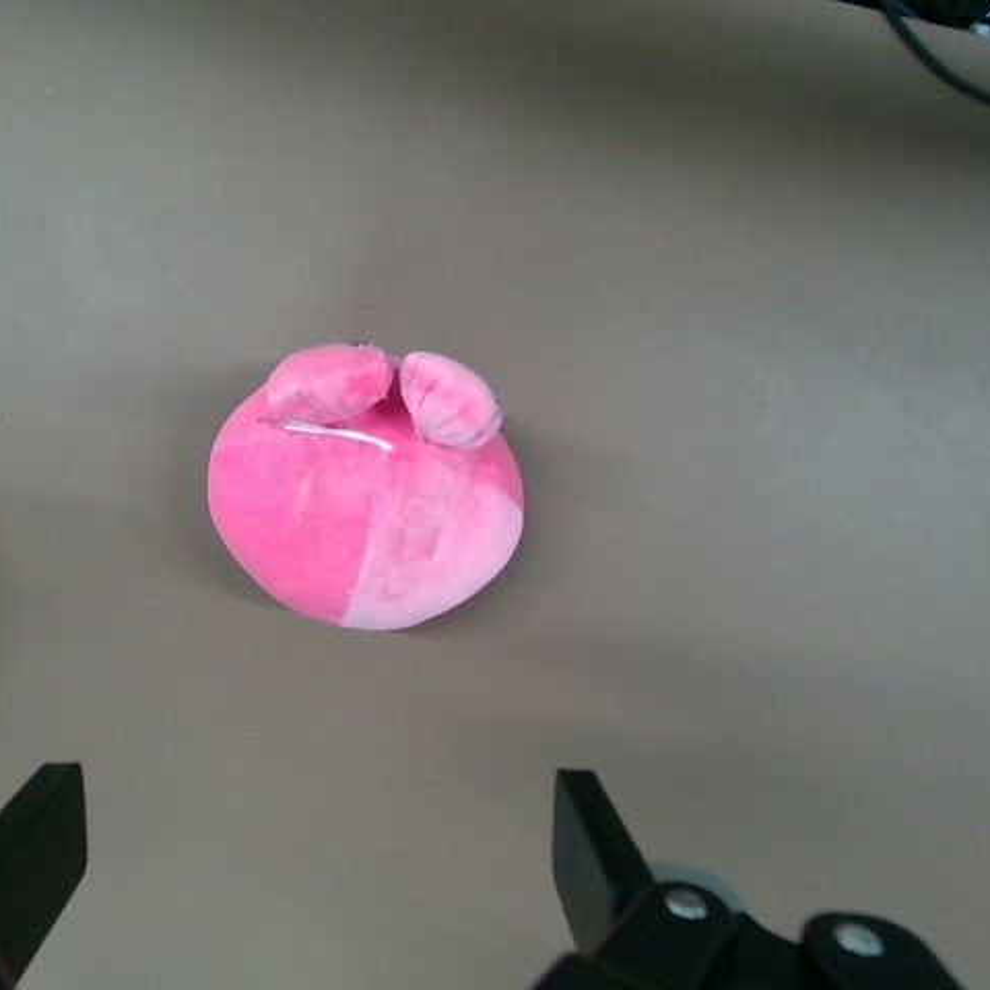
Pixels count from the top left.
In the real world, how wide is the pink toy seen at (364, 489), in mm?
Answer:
I'd say 179mm.
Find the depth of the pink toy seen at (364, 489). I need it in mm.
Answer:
It's roughly 410mm from the lens.
